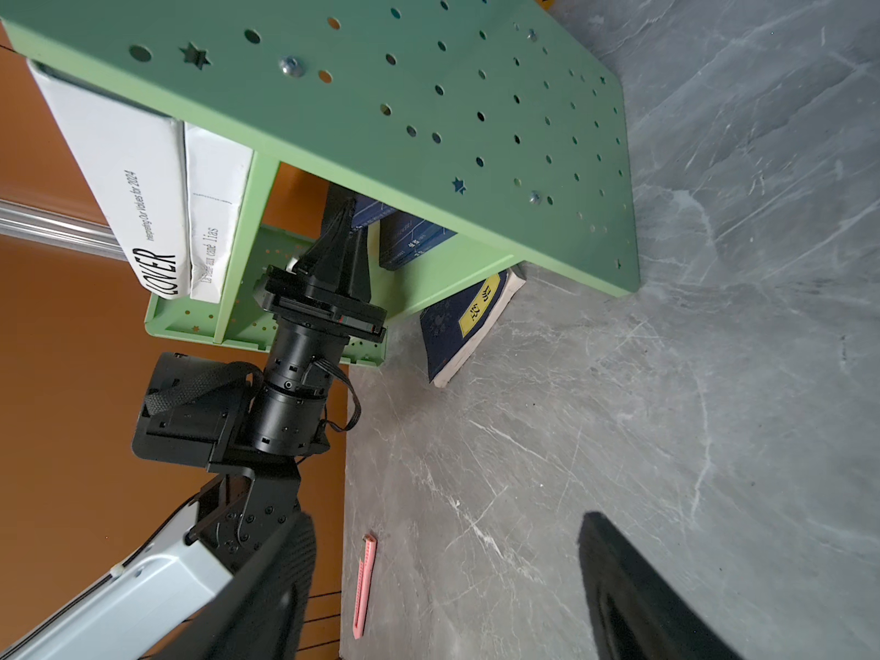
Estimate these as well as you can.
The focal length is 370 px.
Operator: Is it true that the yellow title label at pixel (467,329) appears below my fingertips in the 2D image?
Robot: No.
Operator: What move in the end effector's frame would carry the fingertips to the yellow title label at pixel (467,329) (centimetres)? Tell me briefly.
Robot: You'd move 3.3 cm right, 13.2 cm down and 34.9 cm forward.
